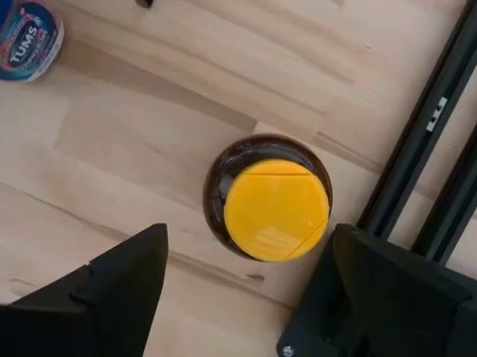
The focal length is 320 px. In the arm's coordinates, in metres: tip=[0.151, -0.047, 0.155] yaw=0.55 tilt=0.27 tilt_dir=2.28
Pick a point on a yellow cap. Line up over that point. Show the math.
Yellow cap: pixel (276, 207)
Where the gripper would land: (251, 213)
Error right in the picture: about 0.011 m
Error up in the picture: about 0.003 m
Picture right, in the arm's axes = (cos(yaw), sin(yaw)) = (cos(0.55), sin(0.55)) = (0.853, 0.523)
Picture up, in the arm's axes = (-sin(yaw), cos(yaw)) = (-0.523, 0.853)
Move = error right * picture right + error up * picture up = 0.011 * (0.853, 0.523) + 0.003 * (-0.523, 0.853) = (0.008, 0.008) m
New position = tip + move = (0.151, -0.047) + (0.008, 0.008) = (0.159, -0.039) m
Distance to move = sqrt(0.008^2 + 0.008^2) = 0.011 m
Lined up before moving (within 0.02 m)? 0.011 < 0.02, so yes
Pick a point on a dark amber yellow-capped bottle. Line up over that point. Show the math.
Dark amber yellow-capped bottle: pixel (267, 183)
Where the gripper would land: (251, 213)
Error right in the picture: about 0.007 m
Error up in the picture: about 0.013 m
Picture right, in the arm's axes = (cos(yaw), sin(yaw)) = (cos(0.55), sin(0.55)) = (0.853, 0.523)
Picture up, in the arm's axes = (-sin(yaw), cos(yaw)) = (-0.523, 0.853)
Move = error right * picture right + error up * picture up = 0.007 * (0.853, 0.523) + 0.013 * (-0.523, 0.853) = (-0.001, 0.015) m
New position = tip + move = (0.151, -0.047) + (-0.001, 0.015) = (0.150, -0.032) m
Distance to move = sqrt((-0.001)^2 + 0.015^2) = 0.015 m
Lined up before moving (within 0.02 m)? 0.015 < 0.02, so yes
